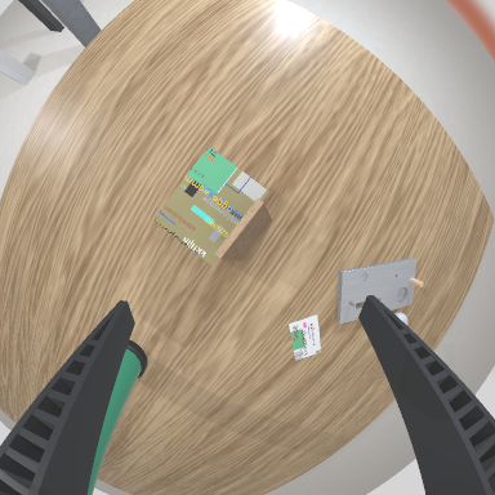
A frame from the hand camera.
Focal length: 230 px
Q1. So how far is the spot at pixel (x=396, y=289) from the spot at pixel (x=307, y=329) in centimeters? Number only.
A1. 19.7

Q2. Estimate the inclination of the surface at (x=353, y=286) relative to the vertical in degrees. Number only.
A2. 90

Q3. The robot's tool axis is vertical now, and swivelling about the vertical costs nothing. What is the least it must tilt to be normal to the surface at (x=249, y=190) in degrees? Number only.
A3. 0

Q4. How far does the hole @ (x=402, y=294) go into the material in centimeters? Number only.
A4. 1.0

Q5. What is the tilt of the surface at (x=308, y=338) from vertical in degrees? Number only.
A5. 90

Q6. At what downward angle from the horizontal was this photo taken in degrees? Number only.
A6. 80

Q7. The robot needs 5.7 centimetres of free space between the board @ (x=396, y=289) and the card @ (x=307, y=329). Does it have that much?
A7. nope

